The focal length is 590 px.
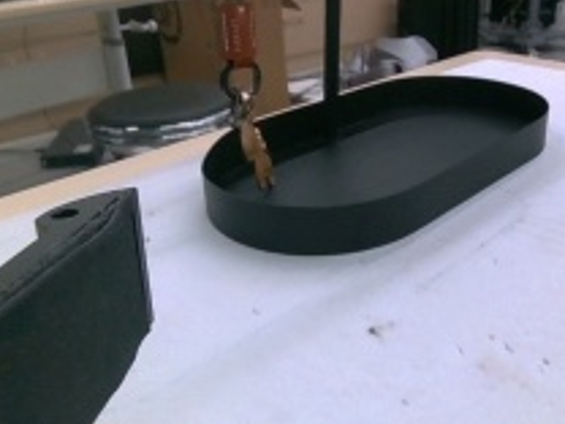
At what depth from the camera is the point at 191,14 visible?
2203mm

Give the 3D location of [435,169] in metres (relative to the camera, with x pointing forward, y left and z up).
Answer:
(0.413, -0.111, 0.030)

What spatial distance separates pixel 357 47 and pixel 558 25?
1786 millimetres

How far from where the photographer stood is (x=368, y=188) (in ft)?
1.278

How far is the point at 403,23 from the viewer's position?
3226mm

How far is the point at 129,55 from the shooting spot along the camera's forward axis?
7.979 feet

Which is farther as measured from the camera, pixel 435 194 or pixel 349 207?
pixel 435 194

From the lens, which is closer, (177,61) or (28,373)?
(28,373)

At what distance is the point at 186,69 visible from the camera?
2380mm

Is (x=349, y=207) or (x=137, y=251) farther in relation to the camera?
(x=349, y=207)

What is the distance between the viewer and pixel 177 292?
30.5cm

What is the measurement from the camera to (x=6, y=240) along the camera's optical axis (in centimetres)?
36.8

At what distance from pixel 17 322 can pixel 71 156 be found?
2.299 metres

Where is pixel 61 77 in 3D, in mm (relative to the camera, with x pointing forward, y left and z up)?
(1915, 672, 418)

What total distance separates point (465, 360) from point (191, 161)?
282 mm

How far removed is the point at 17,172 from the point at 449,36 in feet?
6.613

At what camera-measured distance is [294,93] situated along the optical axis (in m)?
2.827
